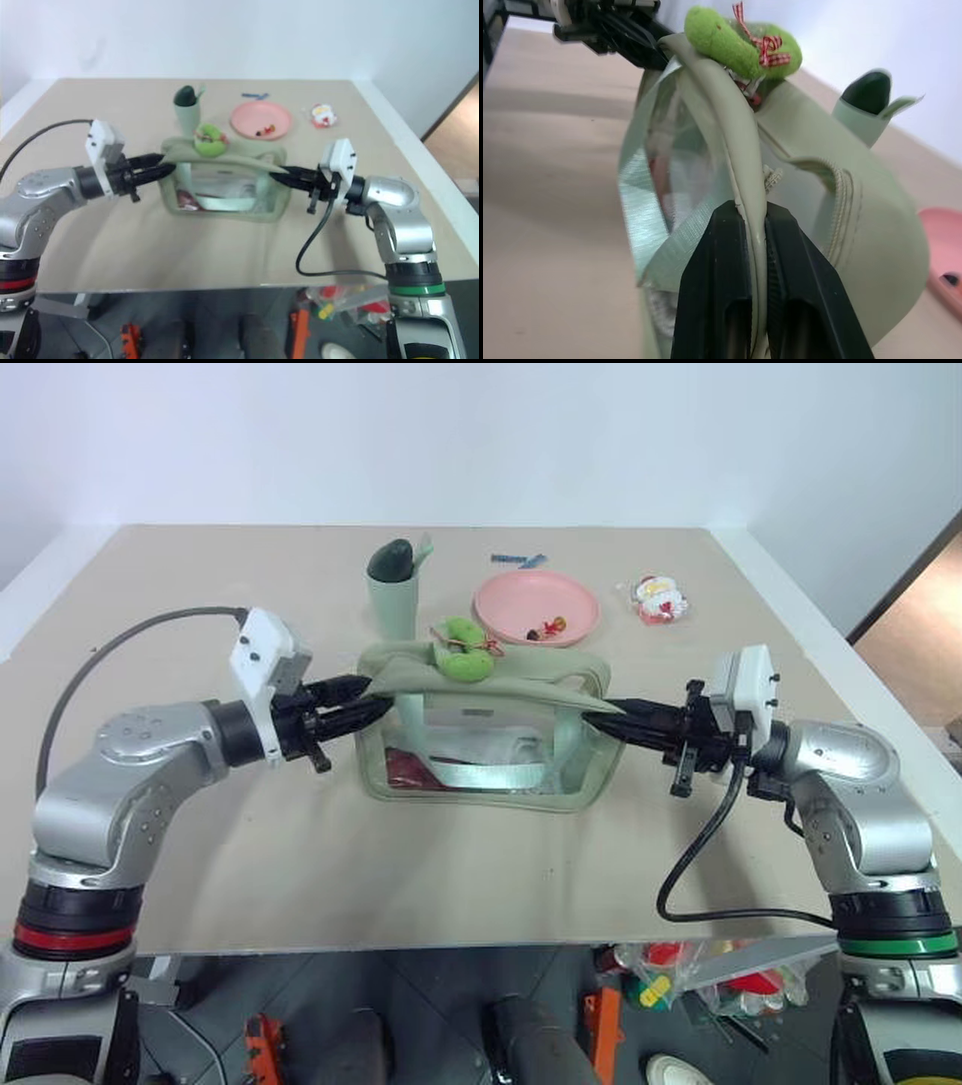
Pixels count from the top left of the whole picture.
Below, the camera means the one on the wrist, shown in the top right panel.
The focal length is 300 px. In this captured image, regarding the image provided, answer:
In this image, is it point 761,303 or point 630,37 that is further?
point 630,37

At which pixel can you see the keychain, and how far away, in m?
[737,44], 0.149 m

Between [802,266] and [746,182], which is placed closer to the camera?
[802,266]

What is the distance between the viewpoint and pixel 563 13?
0.717 feet

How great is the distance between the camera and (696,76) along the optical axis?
14.5cm

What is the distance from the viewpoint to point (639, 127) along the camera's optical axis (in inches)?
8.14

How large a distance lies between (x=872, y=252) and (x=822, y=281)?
3.7cm

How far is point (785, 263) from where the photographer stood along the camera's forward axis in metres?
0.07

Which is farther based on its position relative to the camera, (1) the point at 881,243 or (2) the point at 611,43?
(2) the point at 611,43

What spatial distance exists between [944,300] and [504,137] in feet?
1.55

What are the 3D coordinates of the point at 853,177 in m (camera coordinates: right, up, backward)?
(0.044, 0.001, -0.097)

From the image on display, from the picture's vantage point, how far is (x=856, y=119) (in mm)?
377

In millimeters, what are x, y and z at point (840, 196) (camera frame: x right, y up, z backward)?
(39, -5, -93)

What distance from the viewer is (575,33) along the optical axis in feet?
0.72

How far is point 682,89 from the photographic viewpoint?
16.4cm

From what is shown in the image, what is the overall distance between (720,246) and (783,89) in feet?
0.41

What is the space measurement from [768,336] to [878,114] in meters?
0.39

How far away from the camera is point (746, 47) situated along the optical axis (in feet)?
0.51
